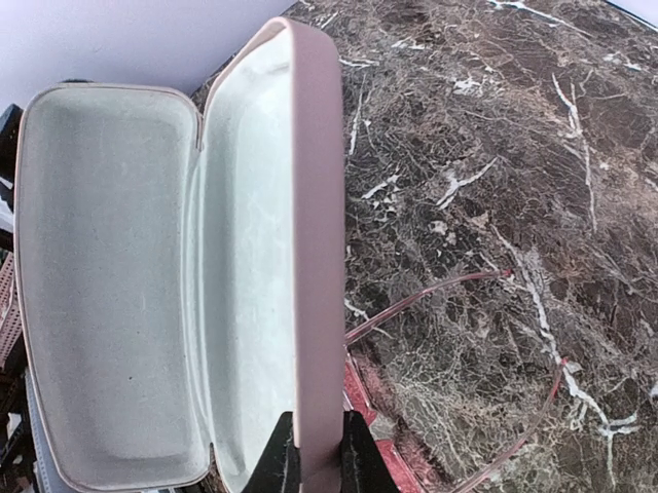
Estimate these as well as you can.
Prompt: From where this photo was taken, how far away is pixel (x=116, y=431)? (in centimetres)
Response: About 12.5 centimetres.

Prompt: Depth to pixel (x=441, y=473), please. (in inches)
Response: About 8.4 inches.

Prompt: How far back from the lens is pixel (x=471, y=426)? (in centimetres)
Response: About 21.8 centimetres.

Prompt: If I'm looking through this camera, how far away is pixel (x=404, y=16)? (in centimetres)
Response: About 39.0 centimetres.

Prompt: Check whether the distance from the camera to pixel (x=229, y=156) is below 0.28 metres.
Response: Yes.

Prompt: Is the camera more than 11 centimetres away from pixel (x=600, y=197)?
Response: Yes.

